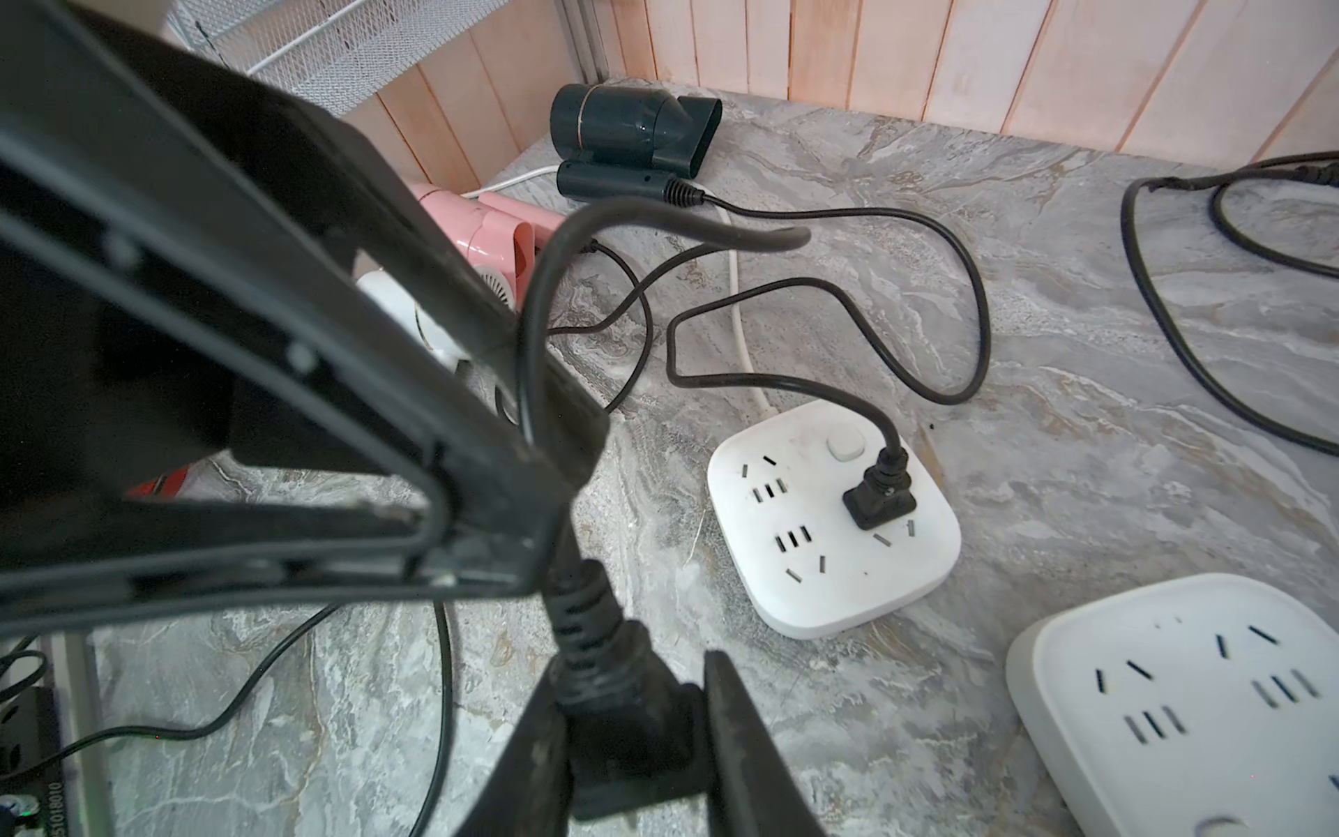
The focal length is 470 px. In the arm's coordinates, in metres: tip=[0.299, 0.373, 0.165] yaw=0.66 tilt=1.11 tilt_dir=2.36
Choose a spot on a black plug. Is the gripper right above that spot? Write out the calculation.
Black plug: pixel (630, 747)
Spot straight below the gripper: (645, 679)
Error right in the image ≈ 0.001 m
Error up in the image ≈ -0.011 m
Image right, in the arm's axes = (cos(yaw), sin(yaw)) = (cos(0.66), sin(0.66)) = (0.790, 0.613)
Image up, in the arm's axes = (-sin(yaw), cos(yaw)) = (-0.613, 0.790)
Move = error right · image right + error up · image up = 0.001 · (0.790, 0.613) + (-0.011) · (-0.613, 0.790) = (0.008, -0.008) m
New position = tip + move = (0.299, 0.373) + (0.008, -0.008) = (0.307, 0.365) m
Length of the move = √(0.008² + (-0.008)²) = 0.011 m
Lined up (within 0.02 m)? 0.011 < 0.02, so yes
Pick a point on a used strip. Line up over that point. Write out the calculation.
Used strip: pixel (834, 602)
Spot straight below the gripper: (645, 679)
Error right in the image ≈ 0.053 m
Error up in the image ≈ 0.042 m
Image right, in the arm's axes = (cos(yaw), sin(yaw)) = (cos(0.66), sin(0.66)) = (0.790, 0.613)
Image up, in the arm's axes = (-sin(yaw), cos(yaw)) = (-0.613, 0.790)
Move = error right · image right + error up · image up = 0.053 · (0.790, 0.613) + 0.042 · (-0.613, 0.790) = (0.016, 0.066) m
New position = tip + move = (0.299, 0.373) + (0.016, 0.066) = (0.315, 0.439) m
Length of the move = √(0.016² + 0.066²) = 0.068 m
Lined up already (within 0.02 m)? 0.068 ≥ 0.02, so no
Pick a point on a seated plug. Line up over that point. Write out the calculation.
Seated plug: pixel (877, 499)
Spot straight below the gripper: (645, 679)
Error right in the image ≈ 0.077 m
Error up in the image ≈ 0.075 m
Image right, in the arm's axes = (cos(yaw), sin(yaw)) = (cos(0.66), sin(0.66)) = (0.790, 0.613)
Image up, in the arm's axes = (-sin(yaw), cos(yaw)) = (-0.613, 0.790)
Move = error right · image right + error up · image up = 0.077 · (0.790, 0.613) + 0.075 · (-0.613, 0.790) = (0.015, 0.106) m
New position = tip + move = (0.299, 0.373) + (0.015, 0.106) = (0.314, 0.479) m
Length of the move = √(0.015² + 0.106²) = 0.107 m
Lined up already (within 0.02 m)? 0.107 ≥ 0.02, so no
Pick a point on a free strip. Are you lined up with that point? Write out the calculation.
Free strip: pixel (1188, 783)
Spot straight below the gripper: (645, 679)
Error right in the image ≈ 0.148 m
Error up in the image ≈ -0.015 m
Image right, in the arm's axes = (cos(yaw), sin(yaw)) = (cos(0.66), sin(0.66)) = (0.790, 0.613)
Image up, in the arm's axes = (-sin(yaw), cos(yaw)) = (-0.613, 0.790)
Move = error right · image right + error up · image up = 0.148 · (0.790, 0.613) + (-0.015) · (-0.613, 0.790) = (0.126, 0.079) m
New position = tip + move = (0.299, 0.373) + (0.126, 0.079) = (0.425, 0.452) m
Length of the move = √(0.126² + 0.079²) = 0.149 m
Lined up (within 0.02 m)? 0.149 ≥ 0.02, so no
